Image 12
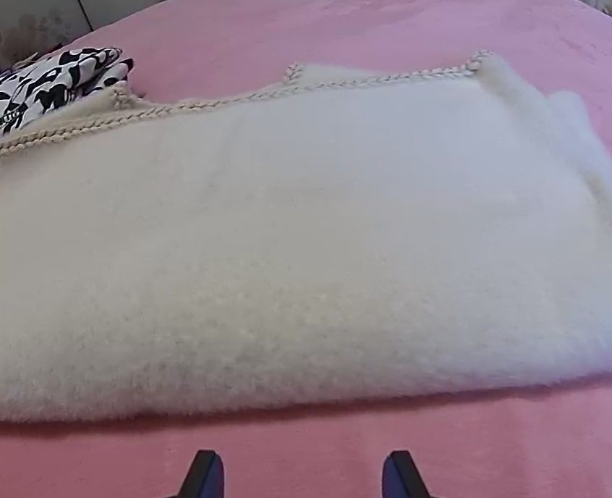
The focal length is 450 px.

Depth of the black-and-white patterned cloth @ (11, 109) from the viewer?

Approx. 424mm

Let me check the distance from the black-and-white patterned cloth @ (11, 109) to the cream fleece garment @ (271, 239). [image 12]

Approx. 432mm

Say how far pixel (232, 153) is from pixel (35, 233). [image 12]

Approx. 147mm

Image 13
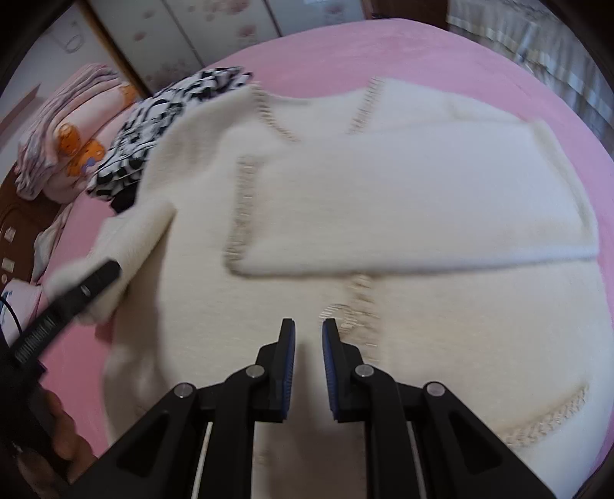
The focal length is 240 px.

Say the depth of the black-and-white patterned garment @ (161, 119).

Approx. 282mm

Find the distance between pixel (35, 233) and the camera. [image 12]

Approx. 267mm

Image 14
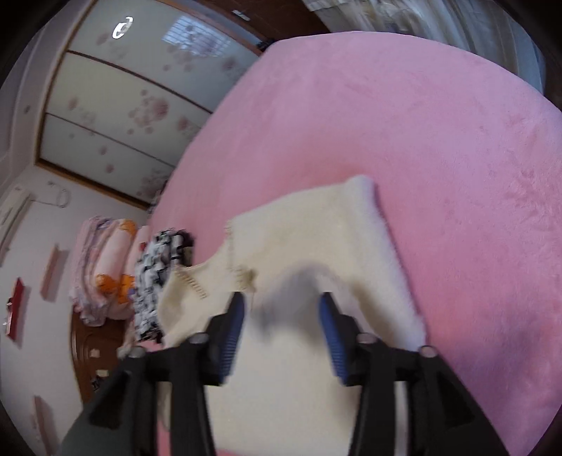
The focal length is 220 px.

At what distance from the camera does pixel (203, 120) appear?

Approx. 1635mm

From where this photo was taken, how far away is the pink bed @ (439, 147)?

Approx. 153mm

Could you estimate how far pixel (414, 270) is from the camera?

Approx. 152mm

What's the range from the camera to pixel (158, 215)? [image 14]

Approx. 1236mm

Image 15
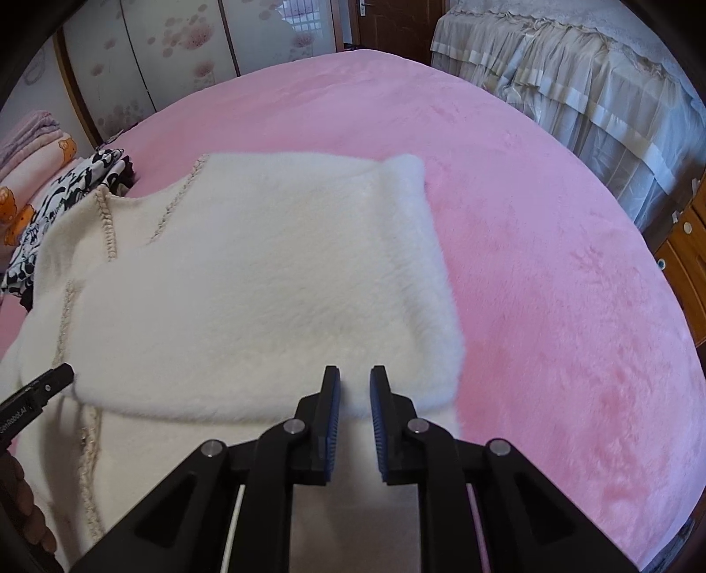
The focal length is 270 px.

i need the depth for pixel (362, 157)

Approx. 233mm

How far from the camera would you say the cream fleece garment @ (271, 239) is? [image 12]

Approx. 207mm

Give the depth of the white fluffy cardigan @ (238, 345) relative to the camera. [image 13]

Approx. 153mm

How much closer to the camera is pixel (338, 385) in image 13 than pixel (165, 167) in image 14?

1794mm

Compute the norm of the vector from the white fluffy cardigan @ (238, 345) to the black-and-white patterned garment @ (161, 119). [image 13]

Approx. 384mm

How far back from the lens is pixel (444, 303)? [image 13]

Approx. 128mm

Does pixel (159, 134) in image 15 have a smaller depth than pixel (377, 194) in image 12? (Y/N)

N

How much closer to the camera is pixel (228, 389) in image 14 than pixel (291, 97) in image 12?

92mm

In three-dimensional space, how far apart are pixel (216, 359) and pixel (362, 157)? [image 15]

Approx. 215mm

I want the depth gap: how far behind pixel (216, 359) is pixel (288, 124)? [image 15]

Approx. 172mm

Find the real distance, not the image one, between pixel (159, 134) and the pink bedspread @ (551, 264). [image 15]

Approx. 883mm

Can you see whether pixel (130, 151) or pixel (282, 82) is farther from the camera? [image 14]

Pixel (130, 151)

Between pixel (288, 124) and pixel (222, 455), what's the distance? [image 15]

Approx. 391mm

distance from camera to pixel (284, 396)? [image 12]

Approx. 167mm

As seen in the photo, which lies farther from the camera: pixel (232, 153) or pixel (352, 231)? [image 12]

Pixel (232, 153)

